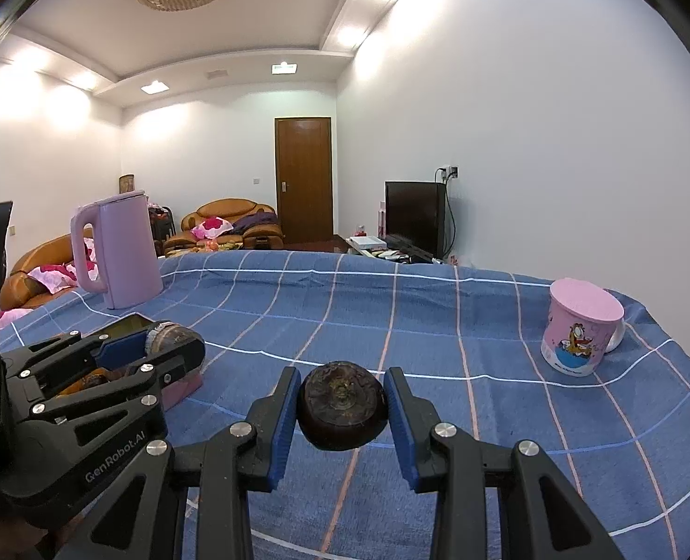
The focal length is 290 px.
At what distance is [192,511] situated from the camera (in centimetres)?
11.6

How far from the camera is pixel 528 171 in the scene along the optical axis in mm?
986

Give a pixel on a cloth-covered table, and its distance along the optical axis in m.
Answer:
(383,306), 0.385 m

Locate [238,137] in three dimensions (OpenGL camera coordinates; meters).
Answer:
(-1.594, 2.183, -3.741)

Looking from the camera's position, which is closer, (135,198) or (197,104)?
(135,198)

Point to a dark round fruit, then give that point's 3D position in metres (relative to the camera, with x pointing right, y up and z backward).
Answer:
(342,404), at (-0.001, -0.047, -0.100)

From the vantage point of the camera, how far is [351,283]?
1.347 ft

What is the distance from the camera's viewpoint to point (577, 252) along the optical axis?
79.5cm

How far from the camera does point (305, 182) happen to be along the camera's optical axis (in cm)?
425.0

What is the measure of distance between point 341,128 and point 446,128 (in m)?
2.714

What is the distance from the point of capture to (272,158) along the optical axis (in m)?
3.988

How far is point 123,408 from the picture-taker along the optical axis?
0.076 metres

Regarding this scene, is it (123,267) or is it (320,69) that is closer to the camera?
(123,267)

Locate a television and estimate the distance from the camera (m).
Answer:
(413, 220), 1.797 m

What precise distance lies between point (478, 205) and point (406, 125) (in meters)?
1.052

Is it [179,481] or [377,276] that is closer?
[179,481]

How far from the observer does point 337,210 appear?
14.750ft

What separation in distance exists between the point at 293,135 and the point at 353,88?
4.210ft

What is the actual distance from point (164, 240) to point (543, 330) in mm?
4246

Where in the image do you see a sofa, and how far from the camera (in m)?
(231, 216), 3.656 m

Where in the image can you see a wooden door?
(303, 178)

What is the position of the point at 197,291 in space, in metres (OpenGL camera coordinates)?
(-0.265, -0.018, -0.466)
